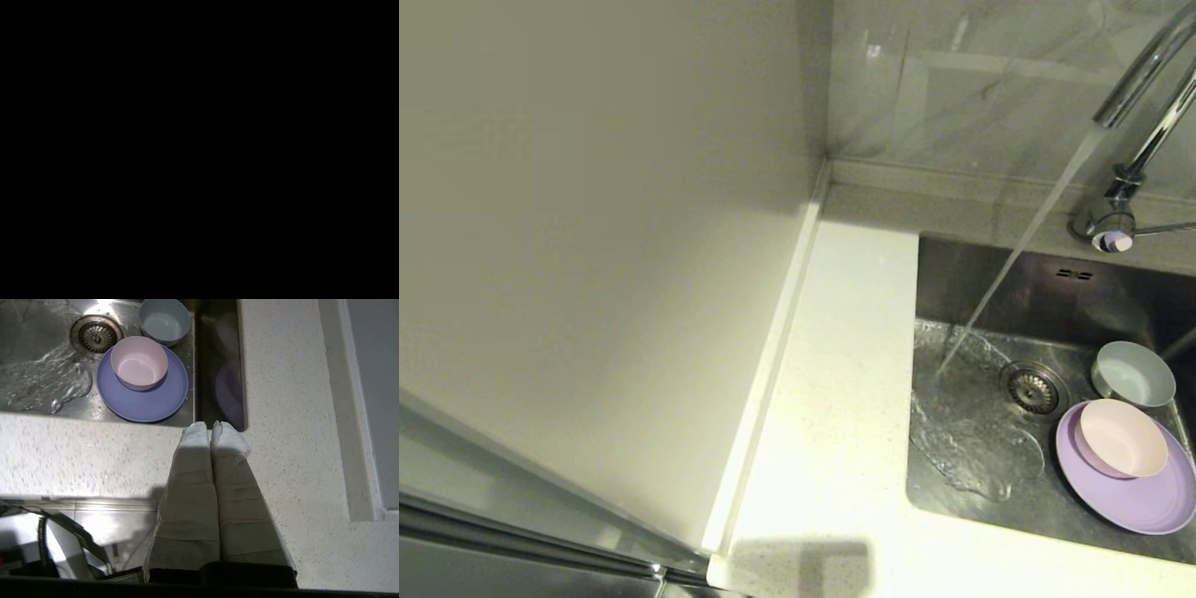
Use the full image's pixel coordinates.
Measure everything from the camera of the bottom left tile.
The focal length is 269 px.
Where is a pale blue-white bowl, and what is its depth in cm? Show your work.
Position in the image: (164, 319)
Edges: (139, 323), (190, 323)
Apparent size = 190 - 139 = 51 px
Real size ≈ 12.0 cm
Distance = focal length · real size / apparent size = 269 · 12.0 / 51 = 63.3 cm
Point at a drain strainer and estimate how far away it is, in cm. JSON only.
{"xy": [96, 334], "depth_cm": 62.0}
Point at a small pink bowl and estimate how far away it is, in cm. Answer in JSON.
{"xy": [139, 367], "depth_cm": 59.9}
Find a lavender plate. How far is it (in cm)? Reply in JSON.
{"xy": [147, 400], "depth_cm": 58.4}
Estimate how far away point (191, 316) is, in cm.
67.3
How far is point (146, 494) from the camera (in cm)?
33.0
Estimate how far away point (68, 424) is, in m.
0.332
